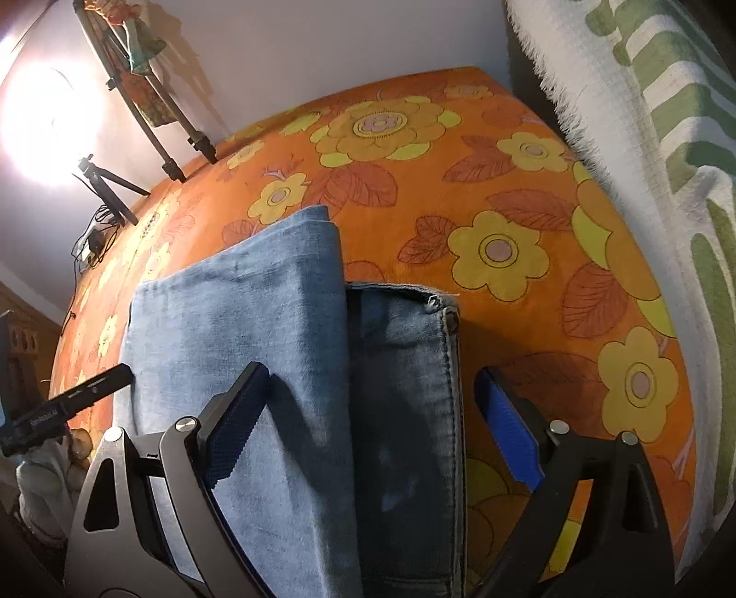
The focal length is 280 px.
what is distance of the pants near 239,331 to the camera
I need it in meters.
Somewhere near 0.122 m.
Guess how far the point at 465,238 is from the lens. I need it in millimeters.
Maybe 169 mm.
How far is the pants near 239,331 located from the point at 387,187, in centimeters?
15.4 cm
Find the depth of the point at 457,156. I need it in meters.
Approximately 0.212 m.
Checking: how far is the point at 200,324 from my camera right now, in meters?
Somewhere near 0.135 m.
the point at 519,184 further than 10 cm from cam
yes
